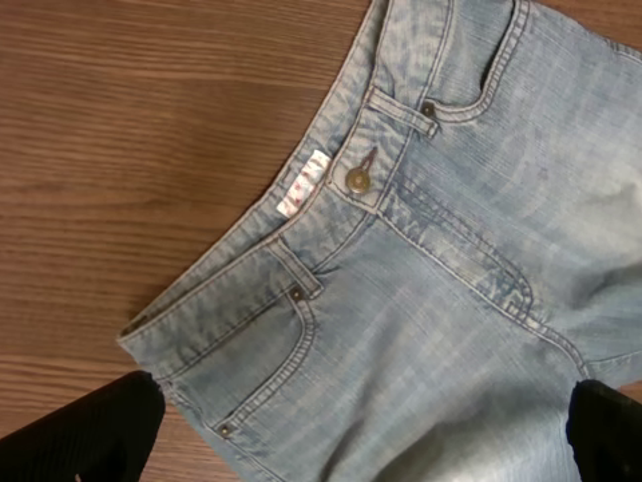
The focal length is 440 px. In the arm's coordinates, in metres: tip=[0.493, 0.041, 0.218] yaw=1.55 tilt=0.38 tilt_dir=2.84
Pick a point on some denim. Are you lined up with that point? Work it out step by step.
Denim: at (555, 253)
Where the gripper would land: (329, 260)
Error right in the image ≈ 0.173 m
Error up in the image ≈ 0.006 m
Image right, in the arm's axes = (cos(yaw), sin(yaw)) = (cos(1.55), sin(1.55)) = (0.021, 1.000)
Image up, in the arm's axes = (-sin(yaw), cos(yaw)) = (-1.000, 0.021)
Move = error right × image right + error up × image up = 0.173 × (0.021, 1.000) + 0.006 × (-1.000, 0.021) = (-0.002, 0.173) m
Goal = tip + move = (0.493, 0.041) + (-0.002, 0.173) = (0.491, 0.214) m
Length of the move = √((-0.002)² + 0.173²) = 0.173 m
Lined up (within 0.02 m)? 0.173 ≥ 0.02, so no
